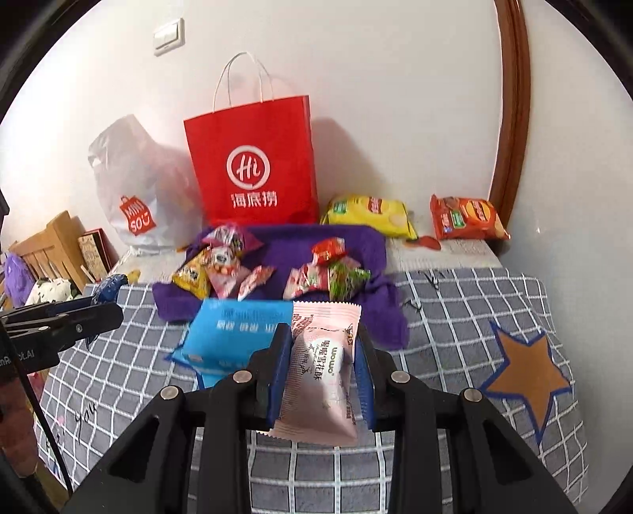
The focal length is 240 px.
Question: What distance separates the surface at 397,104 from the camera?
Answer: 0.412m.

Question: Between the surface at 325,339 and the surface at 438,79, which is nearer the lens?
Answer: The surface at 325,339.

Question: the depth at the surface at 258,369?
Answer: 0.082m.

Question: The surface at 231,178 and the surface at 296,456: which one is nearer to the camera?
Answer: The surface at 296,456.

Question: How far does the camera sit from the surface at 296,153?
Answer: 0.373m.

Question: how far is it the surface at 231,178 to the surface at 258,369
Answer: 0.414m.

